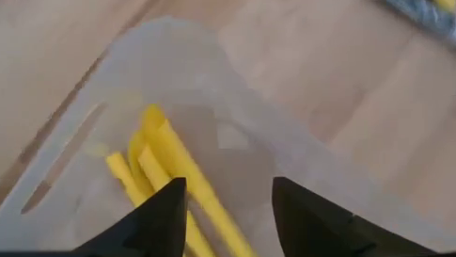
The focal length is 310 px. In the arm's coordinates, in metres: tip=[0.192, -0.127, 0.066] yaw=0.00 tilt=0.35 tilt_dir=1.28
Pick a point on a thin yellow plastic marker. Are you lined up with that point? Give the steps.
Thin yellow plastic marker: at (161, 136)
Spot straight below the gripper: (207, 168)
Error right in the picture ~ -0.029 m
Error up in the picture ~ 0.020 m
Picture right, in the arm's axes = (cos(yaw), sin(yaw)) = (cos(0.00), sin(0.00)) = (1.000, 0.000)
Picture up, in the arm's axes = (-sin(yaw), cos(yaw)) = (0.000, 1.000)
Move = error right * picture right + error up * picture up = -0.029 * (1.000, 0.000) + 0.020 * (0.000, 1.000) = (-0.029, 0.020) m
New position = tip + move = (0.192, -0.127) + (-0.029, 0.020) = (0.163, -0.107) m
Length of the move = sqrt((-0.029)**2 + 0.020**2) = 0.035 m
Lined up (within 0.02 m)? 0.035 >= 0.02, so no
